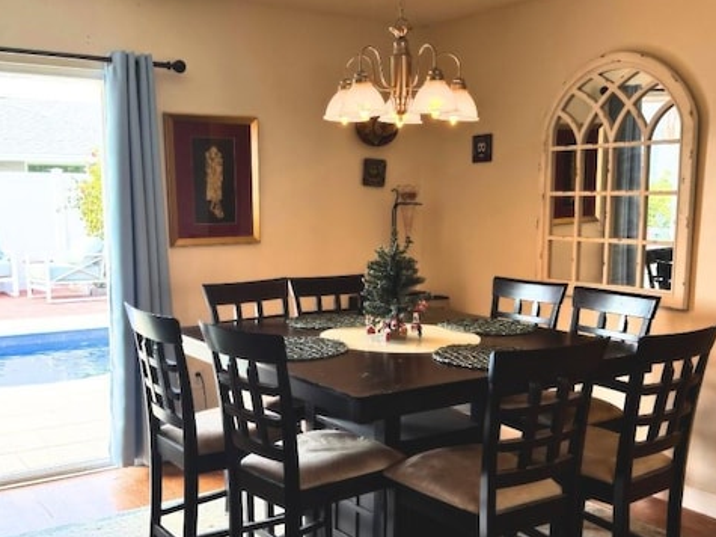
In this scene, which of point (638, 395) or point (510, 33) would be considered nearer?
point (638, 395)

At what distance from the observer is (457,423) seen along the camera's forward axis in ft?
9.38

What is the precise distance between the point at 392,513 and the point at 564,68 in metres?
2.57

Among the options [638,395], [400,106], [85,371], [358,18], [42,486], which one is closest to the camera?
[638,395]

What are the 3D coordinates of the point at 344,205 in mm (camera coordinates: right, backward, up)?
(-83, -4515, 381)

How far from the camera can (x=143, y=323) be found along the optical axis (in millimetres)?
2404

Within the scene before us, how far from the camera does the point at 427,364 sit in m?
2.38

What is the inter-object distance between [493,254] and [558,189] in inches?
22.7

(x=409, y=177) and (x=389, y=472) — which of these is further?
(x=409, y=177)

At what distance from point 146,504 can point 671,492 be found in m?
2.26

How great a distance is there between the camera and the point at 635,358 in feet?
6.75

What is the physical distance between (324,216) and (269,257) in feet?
1.46

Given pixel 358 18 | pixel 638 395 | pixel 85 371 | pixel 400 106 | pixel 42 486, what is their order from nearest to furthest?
1. pixel 638 395
2. pixel 400 106
3. pixel 42 486
4. pixel 358 18
5. pixel 85 371

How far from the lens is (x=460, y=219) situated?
4.56 meters

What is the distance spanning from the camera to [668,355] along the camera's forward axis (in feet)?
6.92

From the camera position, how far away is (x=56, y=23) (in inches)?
139

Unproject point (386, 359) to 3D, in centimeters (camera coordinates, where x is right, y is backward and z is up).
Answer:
(9, -245, -30)

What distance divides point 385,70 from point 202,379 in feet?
7.05

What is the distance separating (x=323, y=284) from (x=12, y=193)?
695cm

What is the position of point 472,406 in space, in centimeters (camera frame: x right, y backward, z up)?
(44, -282, -53)

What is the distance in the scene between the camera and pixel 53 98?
7.65 meters

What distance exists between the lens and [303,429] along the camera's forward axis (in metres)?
3.16
